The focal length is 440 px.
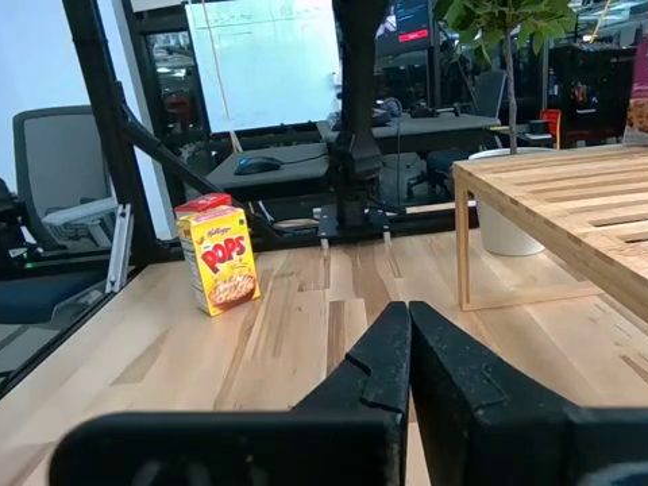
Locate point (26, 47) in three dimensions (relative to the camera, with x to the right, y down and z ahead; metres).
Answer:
(-1.441, -0.951, 2.288)

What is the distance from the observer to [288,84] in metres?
3.372

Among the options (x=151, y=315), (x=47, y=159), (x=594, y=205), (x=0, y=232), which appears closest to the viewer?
(x=594, y=205)

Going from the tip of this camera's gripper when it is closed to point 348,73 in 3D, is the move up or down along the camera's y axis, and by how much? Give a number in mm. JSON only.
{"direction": "up", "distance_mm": 270}

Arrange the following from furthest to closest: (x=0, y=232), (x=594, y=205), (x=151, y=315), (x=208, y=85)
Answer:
(x=208, y=85) > (x=0, y=232) > (x=151, y=315) > (x=594, y=205)

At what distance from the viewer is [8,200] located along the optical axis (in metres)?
0.779

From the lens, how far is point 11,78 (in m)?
2.240

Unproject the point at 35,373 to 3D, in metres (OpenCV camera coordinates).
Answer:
(-0.302, 0.138, 0.493)

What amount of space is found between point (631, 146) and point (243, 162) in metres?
0.957

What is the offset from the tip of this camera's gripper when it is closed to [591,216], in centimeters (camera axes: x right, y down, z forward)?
(13.0, -3.4, 12.6)

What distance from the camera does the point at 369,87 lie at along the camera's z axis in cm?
66.1

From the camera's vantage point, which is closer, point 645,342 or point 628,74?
point 645,342

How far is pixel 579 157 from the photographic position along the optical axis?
39.5 centimetres

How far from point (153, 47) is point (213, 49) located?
48.8 centimetres

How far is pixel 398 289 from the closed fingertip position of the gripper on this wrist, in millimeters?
465

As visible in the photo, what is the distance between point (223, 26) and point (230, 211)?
3159 mm

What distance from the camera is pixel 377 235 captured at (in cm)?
75.1

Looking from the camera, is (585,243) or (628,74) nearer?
(585,243)

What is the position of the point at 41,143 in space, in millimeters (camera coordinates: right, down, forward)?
(-1118, -395, 1862)

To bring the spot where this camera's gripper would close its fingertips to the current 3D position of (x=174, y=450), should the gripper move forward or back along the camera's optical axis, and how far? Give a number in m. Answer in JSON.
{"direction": "back", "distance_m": 0.071}

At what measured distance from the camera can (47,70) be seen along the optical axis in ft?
7.771

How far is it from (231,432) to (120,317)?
62.2 cm

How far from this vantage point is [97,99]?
27.76 inches

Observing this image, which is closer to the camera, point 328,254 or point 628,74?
point 328,254

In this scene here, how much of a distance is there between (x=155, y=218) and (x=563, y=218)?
0.742m

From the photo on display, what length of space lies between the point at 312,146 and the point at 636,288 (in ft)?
4.456

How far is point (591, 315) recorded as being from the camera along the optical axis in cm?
43.7
